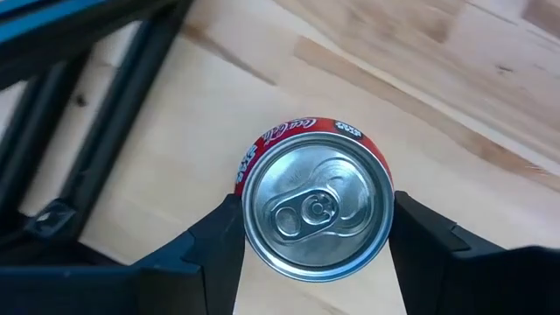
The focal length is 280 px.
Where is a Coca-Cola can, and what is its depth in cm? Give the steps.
Location: (313, 185)
Opposite edges: (295, 120), (338, 278)
Size in pixels = √((338 - 295)² + (278 - 120)²) = 164 px
Real size ≈ 5.5 cm
Depth = focal length × real size / size in pixels = 280 × 5.5 / 164 = 9.4 cm
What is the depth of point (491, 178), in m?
0.218
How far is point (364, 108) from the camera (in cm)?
21.3
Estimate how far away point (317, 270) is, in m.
0.094
